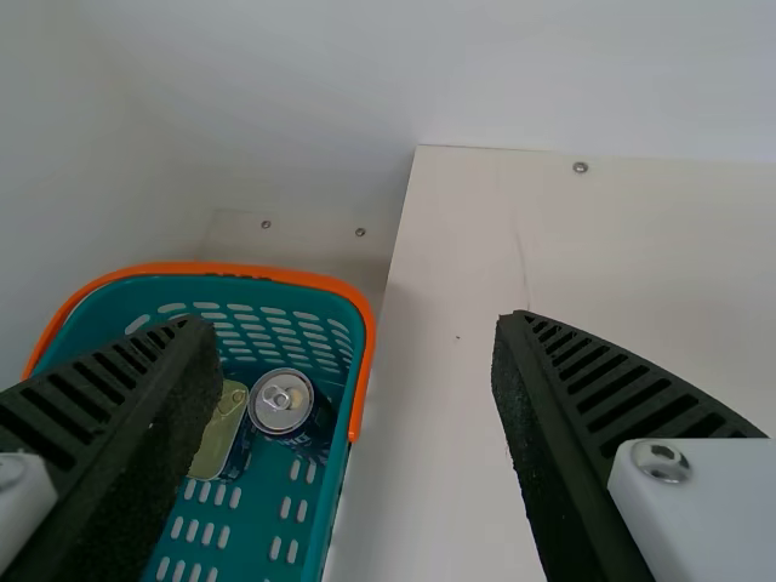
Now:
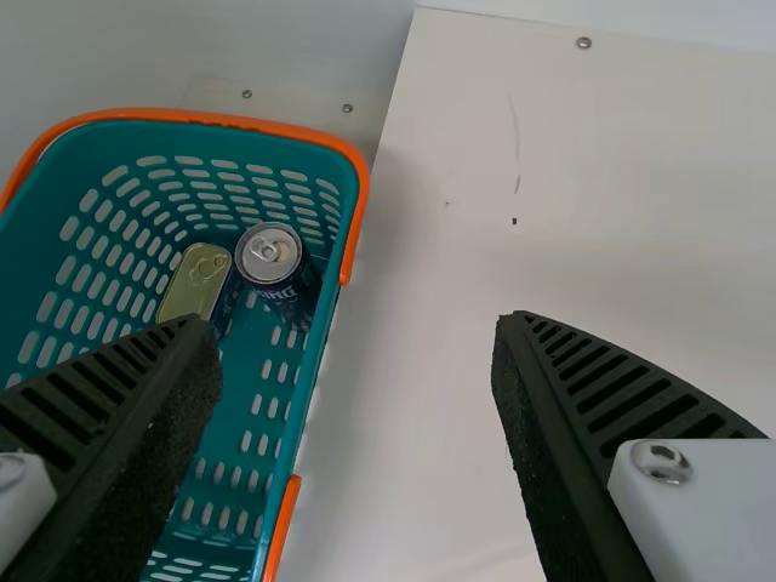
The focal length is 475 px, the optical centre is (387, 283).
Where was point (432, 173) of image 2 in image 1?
[440, 307]
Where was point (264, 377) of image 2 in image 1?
[284, 517]
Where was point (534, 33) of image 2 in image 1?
[530, 161]
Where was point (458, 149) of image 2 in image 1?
[465, 281]
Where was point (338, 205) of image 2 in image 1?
[350, 342]
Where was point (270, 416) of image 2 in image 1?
[290, 561]
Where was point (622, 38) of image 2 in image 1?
[617, 159]
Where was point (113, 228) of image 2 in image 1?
hidden
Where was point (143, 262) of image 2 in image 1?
hidden
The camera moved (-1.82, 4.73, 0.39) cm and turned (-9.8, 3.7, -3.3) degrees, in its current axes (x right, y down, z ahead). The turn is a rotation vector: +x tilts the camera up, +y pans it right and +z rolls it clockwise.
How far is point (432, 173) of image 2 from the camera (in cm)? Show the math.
Match in image 1: (440, 307)
Lens distortion: small
Corrected for the turn = (440, 307) rotated by (9.8, -3.7, 3.3) degrees = (410, 228)
Disparity in y = 228 - 173 = 55 px
Pixels from centre = 228 - 283 = -55 px
Depth = (focal length * move down - pixels from centre * move ahead) / disparity = (475 * 4.73 - (-55) * 0.39) / 55 = (2246.75 - (-21.45)) / 55 = 2268.2 / 55 = 41.2 cm
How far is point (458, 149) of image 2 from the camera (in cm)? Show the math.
Match in image 1: (465, 281)
Lens distortion: small
Corrected for the turn = (465, 281) rotated by (9.8, -3.7, 3.3) degrees = (437, 203)
Disparity in y = 203 - 149 = 54 px
Pixels from centre = 203 - 283 = -80 px
Depth = (focal length * move down - pixels from centre * move ahead) / disparity = (475 * 4.73 - (-80) * 0.39) / 54 = (2246.75 - (-31.2)) / 54 = 2277.95 / 54 = 42.2 cm
